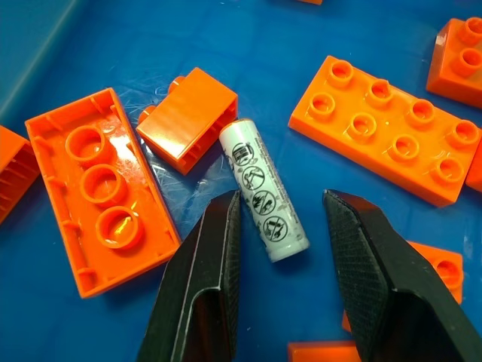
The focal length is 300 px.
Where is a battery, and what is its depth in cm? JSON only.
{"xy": [264, 189], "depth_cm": 9.4}
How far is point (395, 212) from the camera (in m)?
0.102
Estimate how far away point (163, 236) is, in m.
0.090
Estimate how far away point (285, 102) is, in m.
0.115
